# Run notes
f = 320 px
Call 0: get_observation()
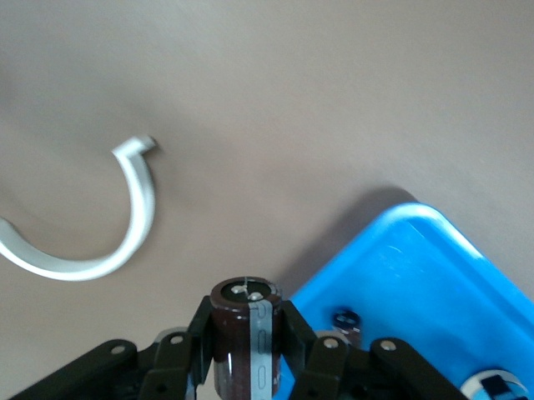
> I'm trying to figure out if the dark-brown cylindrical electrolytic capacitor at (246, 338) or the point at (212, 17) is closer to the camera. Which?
dark-brown cylindrical electrolytic capacitor at (246, 338)
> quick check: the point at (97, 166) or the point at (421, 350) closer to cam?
point at (97, 166)
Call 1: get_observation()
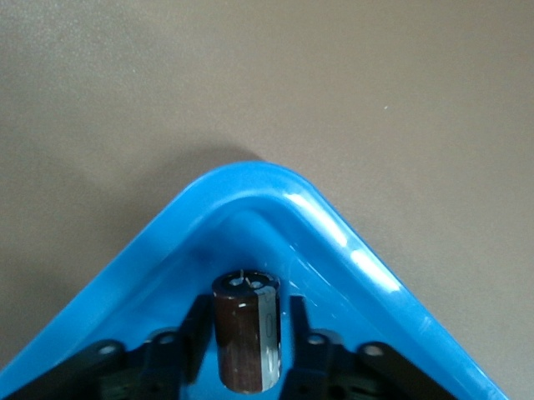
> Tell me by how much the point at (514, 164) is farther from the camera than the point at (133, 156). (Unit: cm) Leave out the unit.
4.1
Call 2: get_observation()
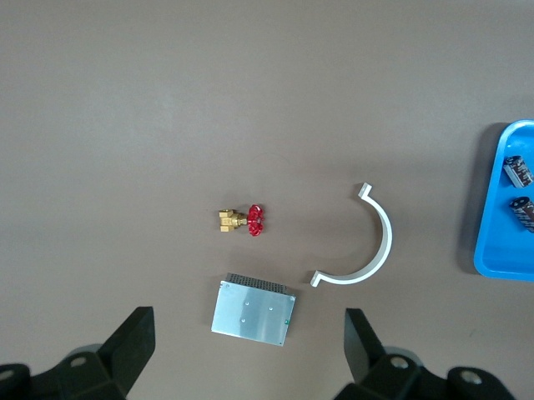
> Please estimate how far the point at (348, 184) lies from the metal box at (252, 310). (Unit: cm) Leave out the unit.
27.3
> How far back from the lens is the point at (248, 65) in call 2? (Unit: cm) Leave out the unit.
52.0
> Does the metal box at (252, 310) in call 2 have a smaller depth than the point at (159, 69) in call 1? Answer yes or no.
No
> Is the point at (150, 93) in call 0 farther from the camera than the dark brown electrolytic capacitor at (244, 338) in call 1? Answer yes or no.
Yes
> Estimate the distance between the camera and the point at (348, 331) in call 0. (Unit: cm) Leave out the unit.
31.0
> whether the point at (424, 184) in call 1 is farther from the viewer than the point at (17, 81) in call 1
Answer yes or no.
Yes
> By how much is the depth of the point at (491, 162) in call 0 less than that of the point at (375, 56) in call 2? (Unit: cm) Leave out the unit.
22.6
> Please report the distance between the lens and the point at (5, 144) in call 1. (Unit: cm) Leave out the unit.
13.0
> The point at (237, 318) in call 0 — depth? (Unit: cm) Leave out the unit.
12.7
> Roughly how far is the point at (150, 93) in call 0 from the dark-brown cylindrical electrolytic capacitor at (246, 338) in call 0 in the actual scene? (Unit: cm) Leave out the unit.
23.2
